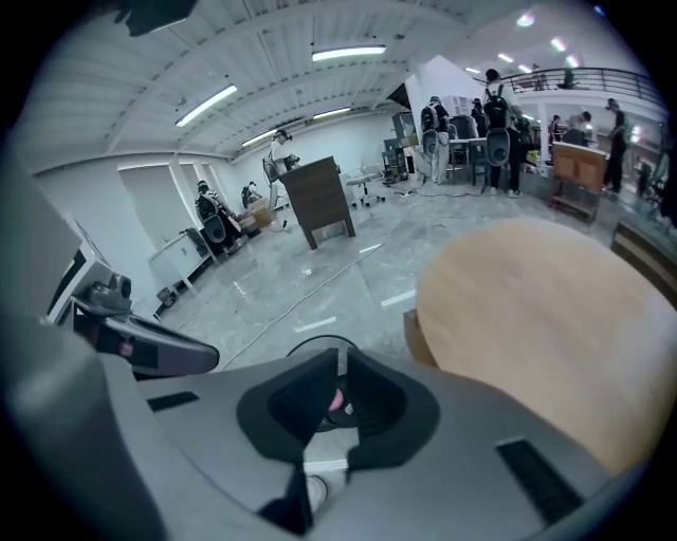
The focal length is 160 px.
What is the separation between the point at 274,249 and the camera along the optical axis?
1.951 meters

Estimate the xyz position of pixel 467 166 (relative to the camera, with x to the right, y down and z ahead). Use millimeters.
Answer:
(2334, -1991, 2228)

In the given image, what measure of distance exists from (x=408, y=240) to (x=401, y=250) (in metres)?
0.165

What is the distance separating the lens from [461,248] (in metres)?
0.250

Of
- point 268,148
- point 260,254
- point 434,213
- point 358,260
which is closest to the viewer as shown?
point 358,260

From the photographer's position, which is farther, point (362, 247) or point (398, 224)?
point (398, 224)

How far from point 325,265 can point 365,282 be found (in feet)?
1.369

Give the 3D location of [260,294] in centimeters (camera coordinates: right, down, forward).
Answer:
(-64.9, 17.6, 118.2)

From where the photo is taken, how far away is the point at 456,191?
191.1 centimetres

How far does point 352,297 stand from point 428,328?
722mm

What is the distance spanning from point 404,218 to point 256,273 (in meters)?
1.648

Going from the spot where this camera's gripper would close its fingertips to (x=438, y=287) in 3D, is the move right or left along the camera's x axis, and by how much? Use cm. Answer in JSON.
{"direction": "right", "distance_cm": 14.0}

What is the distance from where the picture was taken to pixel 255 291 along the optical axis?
4.094 feet

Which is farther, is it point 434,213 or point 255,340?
point 434,213

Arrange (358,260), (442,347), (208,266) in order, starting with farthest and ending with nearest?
1. (208,266)
2. (358,260)
3. (442,347)

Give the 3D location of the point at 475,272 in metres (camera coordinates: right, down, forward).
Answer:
(0.199, 0.000, 0.200)

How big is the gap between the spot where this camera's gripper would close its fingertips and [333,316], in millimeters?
723

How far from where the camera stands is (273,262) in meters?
1.616

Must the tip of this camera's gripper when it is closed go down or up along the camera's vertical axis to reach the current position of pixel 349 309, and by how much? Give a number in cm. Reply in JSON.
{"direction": "down", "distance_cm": 13.9}

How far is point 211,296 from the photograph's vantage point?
4.768ft

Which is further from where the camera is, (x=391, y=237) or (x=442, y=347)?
(x=391, y=237)

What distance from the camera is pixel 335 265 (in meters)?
1.201

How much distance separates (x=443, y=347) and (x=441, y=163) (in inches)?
133.52

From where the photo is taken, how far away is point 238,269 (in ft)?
5.919

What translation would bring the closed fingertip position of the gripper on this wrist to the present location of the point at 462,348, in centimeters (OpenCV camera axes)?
(12.9, 2.4, 2.4)

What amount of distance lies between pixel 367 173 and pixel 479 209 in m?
1.619

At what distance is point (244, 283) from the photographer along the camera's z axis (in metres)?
1.431
